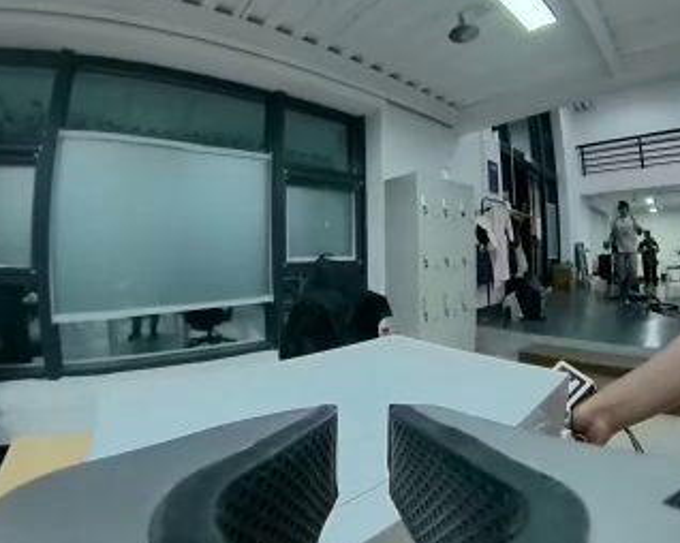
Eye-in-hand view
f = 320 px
camera-to-point x=214, y=202 distance:
8 ft
point x=454, y=249 distance from point x=394, y=520:
10 ft
nearer of point x=394, y=520 and point x=362, y=73:
point x=394, y=520
point x=424, y=90 depth estimate:
10 ft
